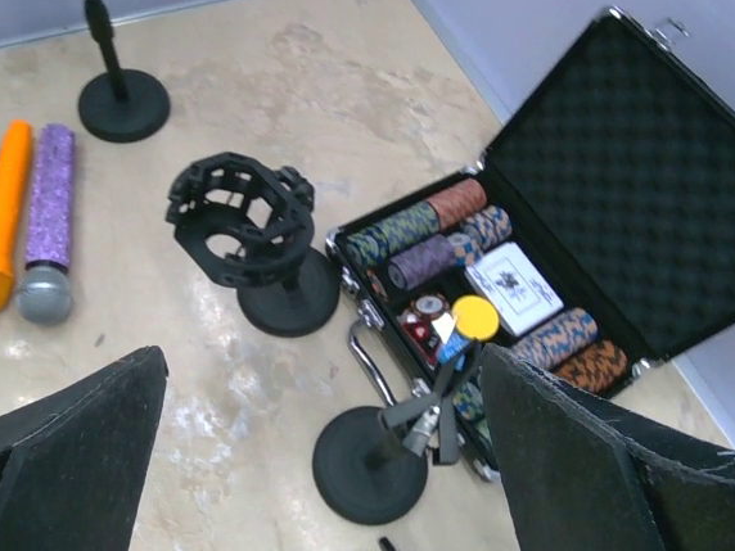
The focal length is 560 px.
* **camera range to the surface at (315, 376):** 22.2 in
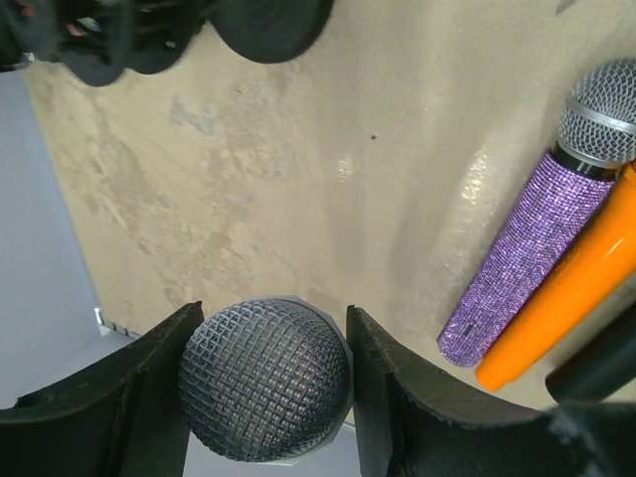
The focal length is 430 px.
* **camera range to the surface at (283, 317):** 4.6 in
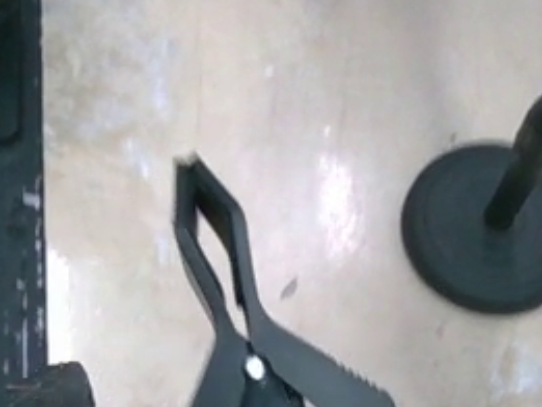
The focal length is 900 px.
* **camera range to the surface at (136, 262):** 21.2 in
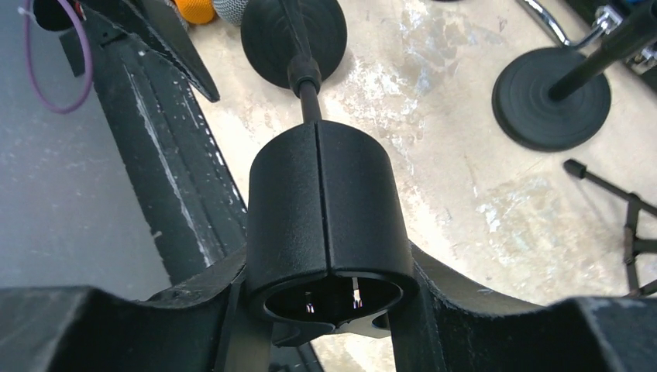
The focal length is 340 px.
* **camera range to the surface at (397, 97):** 14.7 in
